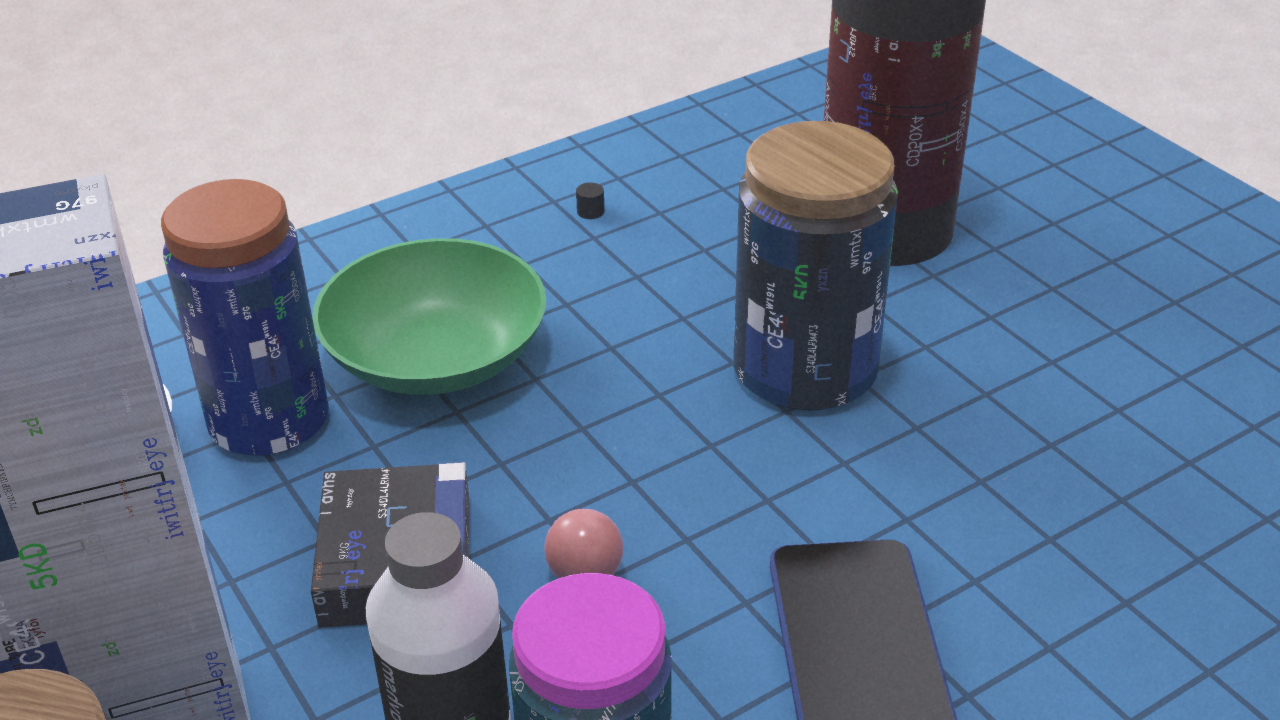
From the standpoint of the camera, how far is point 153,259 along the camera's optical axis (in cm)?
242.4

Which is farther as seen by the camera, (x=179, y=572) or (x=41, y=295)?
(x=179, y=572)

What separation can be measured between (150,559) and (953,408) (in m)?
0.452

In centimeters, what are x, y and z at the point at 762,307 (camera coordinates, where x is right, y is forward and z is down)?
(6.5, 82.2, -2.8)

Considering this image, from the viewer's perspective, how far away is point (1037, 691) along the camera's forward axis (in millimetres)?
707

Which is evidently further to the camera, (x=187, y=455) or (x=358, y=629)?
(x=187, y=455)

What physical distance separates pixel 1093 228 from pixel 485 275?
392 millimetres

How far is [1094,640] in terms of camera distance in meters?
0.730

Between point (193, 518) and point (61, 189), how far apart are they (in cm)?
13.9

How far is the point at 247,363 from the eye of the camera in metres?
0.790

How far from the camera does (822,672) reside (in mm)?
707

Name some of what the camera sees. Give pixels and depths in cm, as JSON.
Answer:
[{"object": "jar", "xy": [245, 315], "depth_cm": 77.1}]

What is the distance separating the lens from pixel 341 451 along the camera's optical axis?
0.839 metres

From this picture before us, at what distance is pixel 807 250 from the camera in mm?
785

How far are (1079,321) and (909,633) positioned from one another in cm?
28.2

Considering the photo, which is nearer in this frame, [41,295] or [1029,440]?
[41,295]

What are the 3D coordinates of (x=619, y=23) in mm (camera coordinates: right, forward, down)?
(-40, 3022, -659)

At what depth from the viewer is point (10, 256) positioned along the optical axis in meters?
0.513
